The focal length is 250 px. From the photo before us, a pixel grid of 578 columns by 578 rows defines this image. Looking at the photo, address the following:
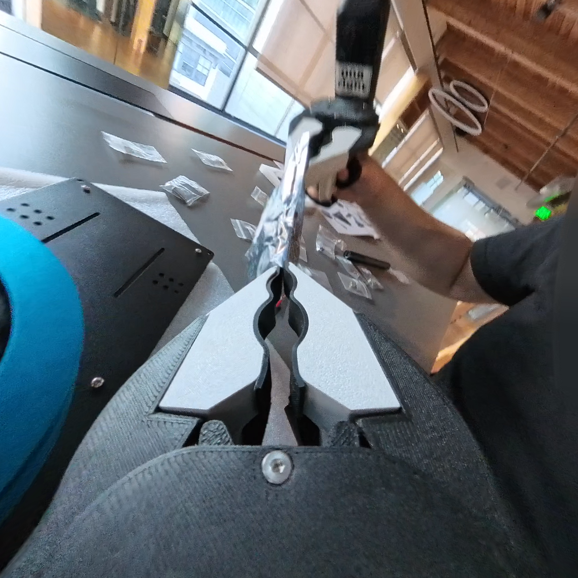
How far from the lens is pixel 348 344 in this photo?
0.083 metres

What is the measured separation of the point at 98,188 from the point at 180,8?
390.7cm

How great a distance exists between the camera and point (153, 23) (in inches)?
104.25

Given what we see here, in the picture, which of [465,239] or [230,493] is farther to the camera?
[465,239]

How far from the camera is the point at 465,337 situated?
12.753 ft

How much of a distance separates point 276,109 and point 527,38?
11.566 feet

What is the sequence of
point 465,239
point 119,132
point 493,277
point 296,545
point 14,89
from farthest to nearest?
point 465,239
point 493,277
point 119,132
point 14,89
point 296,545

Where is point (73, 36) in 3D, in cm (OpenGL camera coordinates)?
(-173.7, 203.6, -203.3)

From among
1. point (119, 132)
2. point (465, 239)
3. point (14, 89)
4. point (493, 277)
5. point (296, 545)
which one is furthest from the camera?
point (465, 239)

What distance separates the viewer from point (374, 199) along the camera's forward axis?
1.124 feet

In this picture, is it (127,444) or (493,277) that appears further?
(493,277)

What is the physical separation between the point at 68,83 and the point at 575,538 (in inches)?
26.00

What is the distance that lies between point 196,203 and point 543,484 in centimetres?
40.9

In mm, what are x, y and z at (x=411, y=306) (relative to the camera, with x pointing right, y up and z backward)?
(248, -36, -516)

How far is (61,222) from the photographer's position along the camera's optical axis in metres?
0.178

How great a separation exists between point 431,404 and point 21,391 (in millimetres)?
100

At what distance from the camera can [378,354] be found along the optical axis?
0.261 ft

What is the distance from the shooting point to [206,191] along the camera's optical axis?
1.151 ft

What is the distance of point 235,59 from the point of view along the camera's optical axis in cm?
337.1

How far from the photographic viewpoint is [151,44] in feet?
9.023

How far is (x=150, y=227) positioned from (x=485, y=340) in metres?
0.376

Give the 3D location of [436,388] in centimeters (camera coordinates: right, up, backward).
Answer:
(4.0, -2.7, -7.0)

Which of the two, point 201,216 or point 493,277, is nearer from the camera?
point 201,216
